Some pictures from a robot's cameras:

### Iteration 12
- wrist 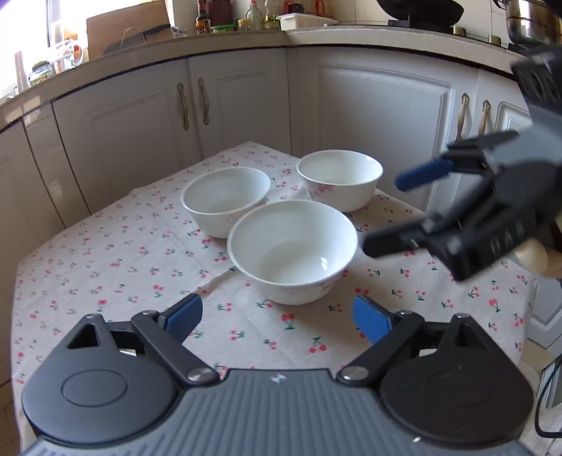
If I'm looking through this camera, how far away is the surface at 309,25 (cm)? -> roughly 74.9 cm
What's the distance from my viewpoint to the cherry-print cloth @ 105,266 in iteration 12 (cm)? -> roughly 29.3 cm

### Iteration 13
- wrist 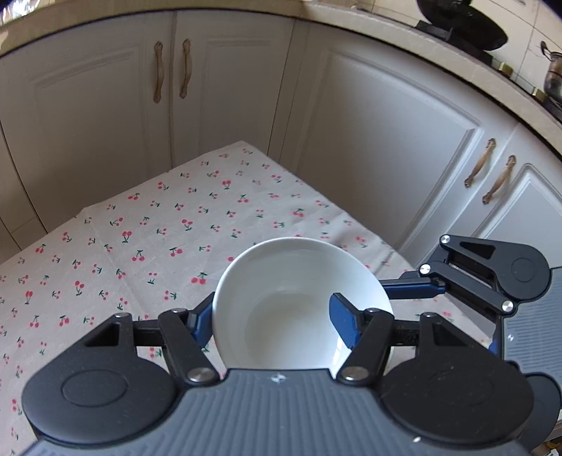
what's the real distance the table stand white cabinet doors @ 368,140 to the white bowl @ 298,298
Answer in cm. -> roughly 61.3 cm
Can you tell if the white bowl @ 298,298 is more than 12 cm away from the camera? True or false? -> true
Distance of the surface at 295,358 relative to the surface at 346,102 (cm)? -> roughly 67.9 cm
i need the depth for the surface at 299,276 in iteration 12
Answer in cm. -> roughly 26.3 cm
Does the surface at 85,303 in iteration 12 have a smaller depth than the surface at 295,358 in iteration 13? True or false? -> false

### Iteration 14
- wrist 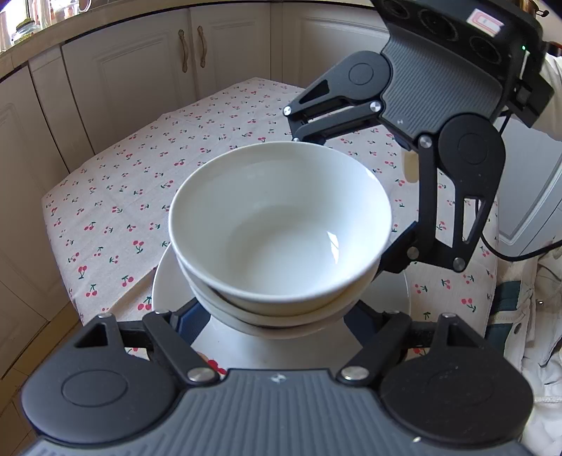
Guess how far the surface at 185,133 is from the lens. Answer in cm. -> roughly 39.9 cm
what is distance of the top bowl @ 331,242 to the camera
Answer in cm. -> roughly 15.1 cm
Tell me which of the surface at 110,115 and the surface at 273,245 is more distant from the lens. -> the surface at 110,115
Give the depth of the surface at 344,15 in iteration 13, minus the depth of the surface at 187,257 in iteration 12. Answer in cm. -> 14.6 cm
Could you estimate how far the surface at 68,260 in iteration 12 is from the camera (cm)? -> roughly 30.4 cm
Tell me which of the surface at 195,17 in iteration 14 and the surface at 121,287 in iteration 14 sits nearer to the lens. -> the surface at 121,287 in iteration 14
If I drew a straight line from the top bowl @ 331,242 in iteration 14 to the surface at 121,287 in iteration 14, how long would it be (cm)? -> roughly 20.3 cm
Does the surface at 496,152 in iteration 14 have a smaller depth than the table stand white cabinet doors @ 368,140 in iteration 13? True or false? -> true
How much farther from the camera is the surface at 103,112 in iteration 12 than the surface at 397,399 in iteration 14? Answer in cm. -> 45.0 cm
